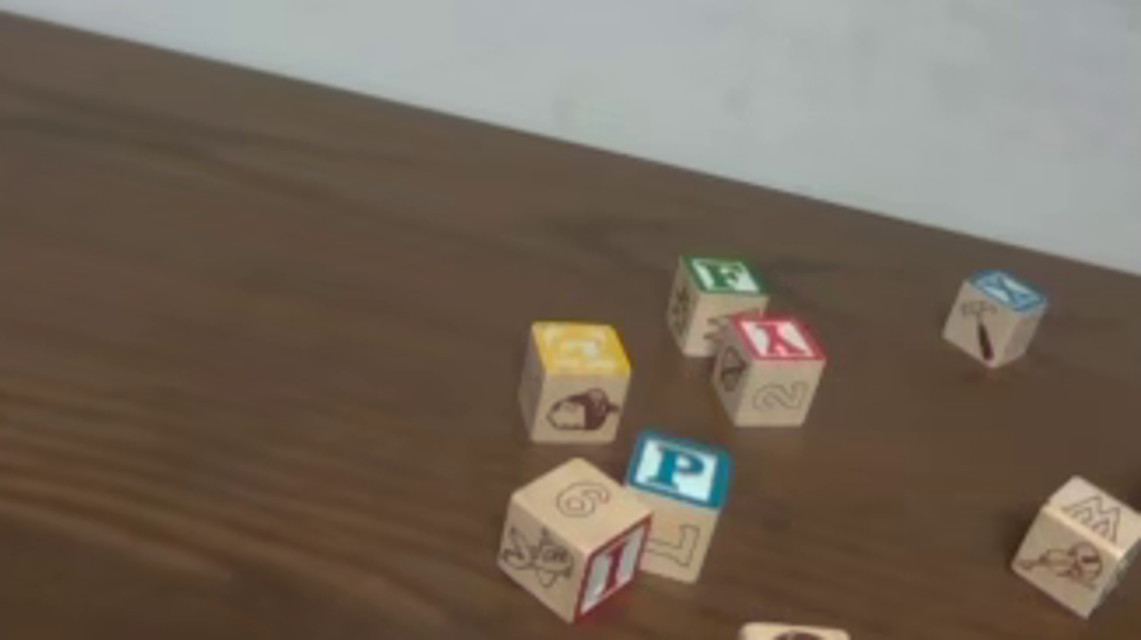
The physical width of the pale yellow-faced cube at (x=1079, y=547) comes out to 3.0 cm.
Seen from the camera, the blue-lettered cube at (x=684, y=473) lies at a depth of 34.4 cm.
Seen from the camera, the pale yellow-faced cube at (x=1079, y=547) lies at a depth of 36.9 cm.
